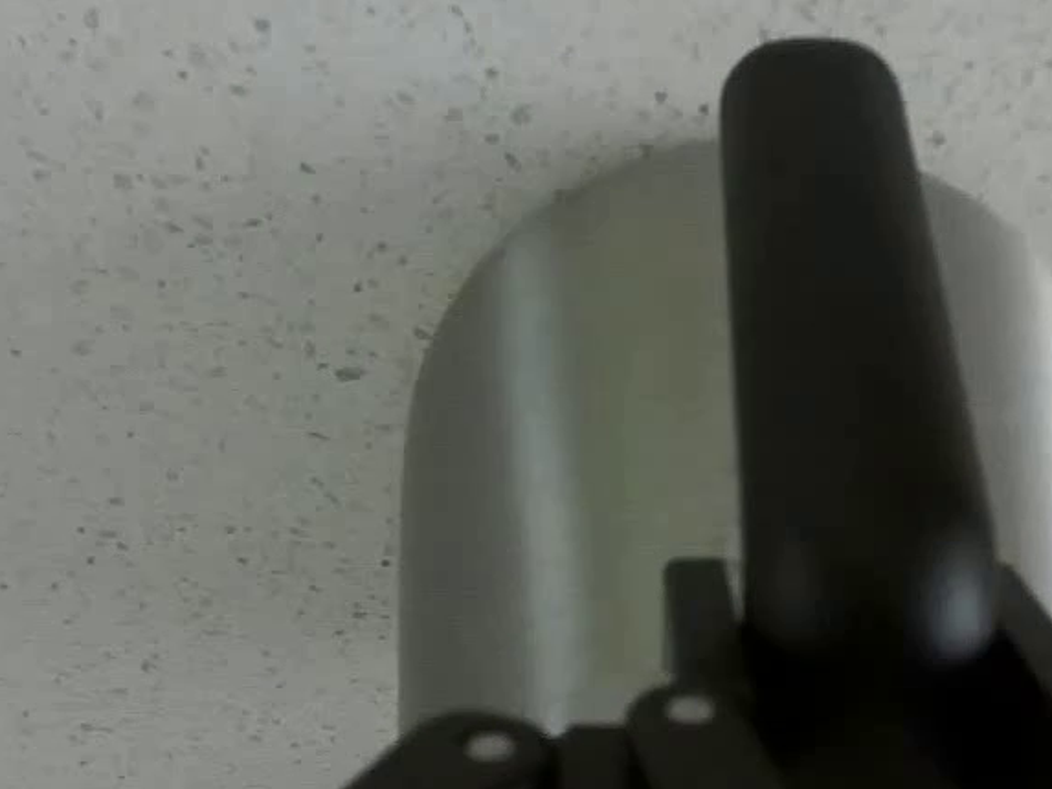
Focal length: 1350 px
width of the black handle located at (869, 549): 2.7 centimeters
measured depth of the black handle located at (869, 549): 14.6 centimeters
